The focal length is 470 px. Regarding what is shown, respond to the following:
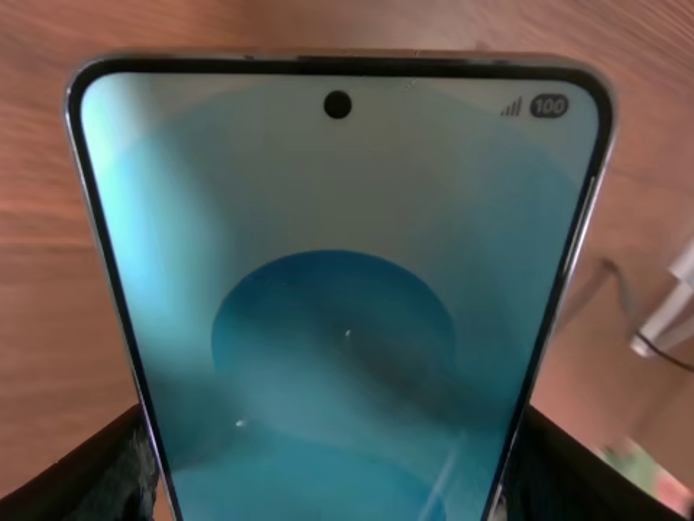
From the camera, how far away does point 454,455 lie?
88mm

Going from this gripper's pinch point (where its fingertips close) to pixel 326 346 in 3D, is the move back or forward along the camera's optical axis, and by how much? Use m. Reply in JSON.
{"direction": "back", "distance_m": 0.019}

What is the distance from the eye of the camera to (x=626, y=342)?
1.569ft

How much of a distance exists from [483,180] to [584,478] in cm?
4.4

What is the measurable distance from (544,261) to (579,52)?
174mm

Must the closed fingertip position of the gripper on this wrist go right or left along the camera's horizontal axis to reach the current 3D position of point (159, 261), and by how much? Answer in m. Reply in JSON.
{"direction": "left", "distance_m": 0.024}

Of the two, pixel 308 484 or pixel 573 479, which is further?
pixel 308 484

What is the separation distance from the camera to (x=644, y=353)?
0.53 metres

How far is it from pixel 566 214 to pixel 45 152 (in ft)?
0.42

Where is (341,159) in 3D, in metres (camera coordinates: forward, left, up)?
(0.061, 0.001, 0.013)

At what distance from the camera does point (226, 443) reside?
0.281 feet

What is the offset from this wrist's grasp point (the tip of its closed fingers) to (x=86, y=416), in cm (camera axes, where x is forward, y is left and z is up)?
(9.1, 10.3, -2.9)

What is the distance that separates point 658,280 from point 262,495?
17.10 inches

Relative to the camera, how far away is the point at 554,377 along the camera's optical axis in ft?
1.43

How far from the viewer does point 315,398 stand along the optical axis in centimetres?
8.1

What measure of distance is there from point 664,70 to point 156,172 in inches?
10.63

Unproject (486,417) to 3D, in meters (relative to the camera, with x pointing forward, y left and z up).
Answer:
(0.084, -0.025, -0.028)

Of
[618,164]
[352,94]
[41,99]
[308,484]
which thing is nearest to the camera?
[352,94]

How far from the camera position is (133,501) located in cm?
8.1

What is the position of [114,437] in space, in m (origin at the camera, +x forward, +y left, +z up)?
(0.075, 0.038, -0.029)

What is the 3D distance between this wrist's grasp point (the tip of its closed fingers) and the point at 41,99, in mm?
108

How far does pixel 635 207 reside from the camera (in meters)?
0.31

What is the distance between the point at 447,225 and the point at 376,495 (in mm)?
58

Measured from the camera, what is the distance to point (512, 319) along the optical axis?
0.242ft

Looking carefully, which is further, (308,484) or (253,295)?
(308,484)

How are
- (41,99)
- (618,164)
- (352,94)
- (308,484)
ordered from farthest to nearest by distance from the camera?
(618,164), (41,99), (308,484), (352,94)

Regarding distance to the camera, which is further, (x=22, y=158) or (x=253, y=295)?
(x=22, y=158)
